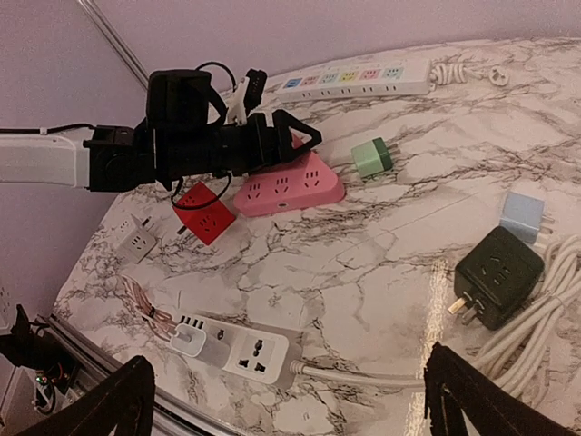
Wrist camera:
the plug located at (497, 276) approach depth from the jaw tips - 92 mm.
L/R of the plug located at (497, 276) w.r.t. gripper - Right.
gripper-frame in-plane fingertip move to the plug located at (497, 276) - Right by 158 mm; down by 37 mm.
